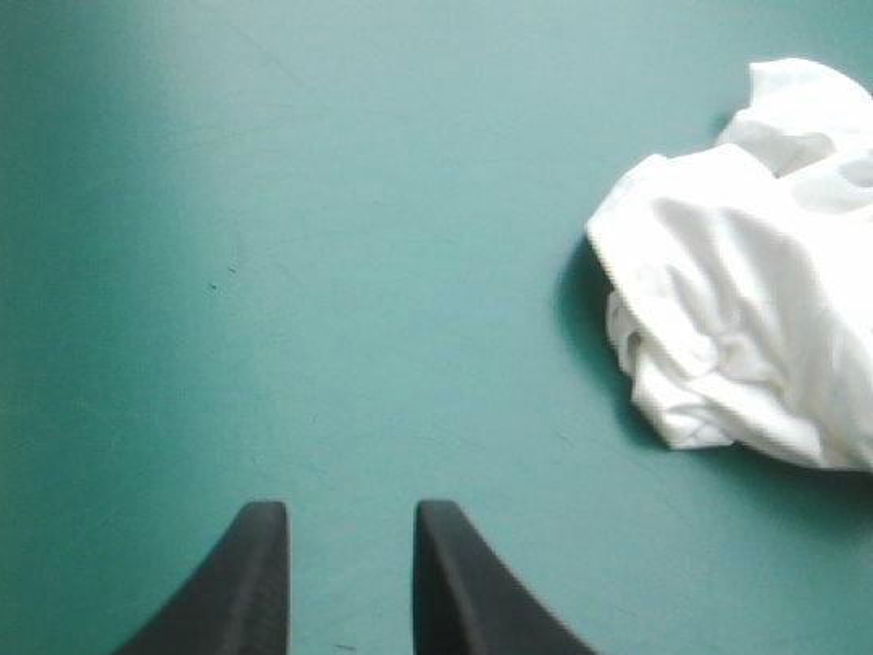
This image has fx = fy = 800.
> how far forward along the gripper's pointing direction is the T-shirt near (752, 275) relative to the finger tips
240 millimetres
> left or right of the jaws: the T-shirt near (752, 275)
right
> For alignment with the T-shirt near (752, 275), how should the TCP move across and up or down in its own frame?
178 millimetres to the right and 24 millimetres down
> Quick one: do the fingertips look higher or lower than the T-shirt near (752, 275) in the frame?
lower
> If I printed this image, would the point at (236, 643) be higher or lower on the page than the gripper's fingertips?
lower
